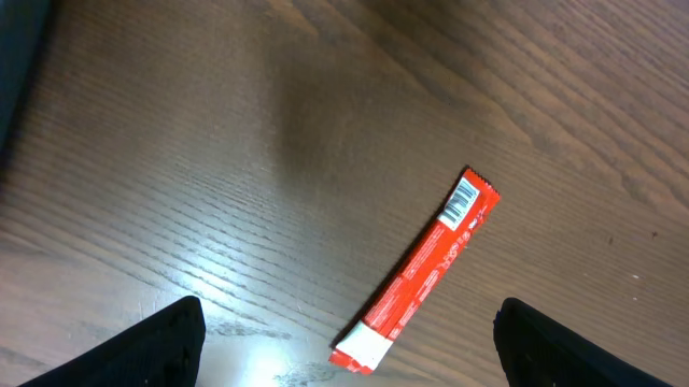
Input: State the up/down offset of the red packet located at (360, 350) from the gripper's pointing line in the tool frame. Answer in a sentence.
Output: Aligning the fingers with the red packet, as seen in the wrist camera, takes a vertical move of 12.3 centimetres down.
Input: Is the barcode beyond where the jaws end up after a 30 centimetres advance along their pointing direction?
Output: No
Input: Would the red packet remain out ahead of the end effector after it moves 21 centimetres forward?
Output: No
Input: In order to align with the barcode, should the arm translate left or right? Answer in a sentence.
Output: The lateral correction needed for the barcode is to the right.
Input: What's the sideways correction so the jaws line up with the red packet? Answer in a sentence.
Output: The left/right displacement of the red packet relative to the tool tip is 0.9 centimetres right.
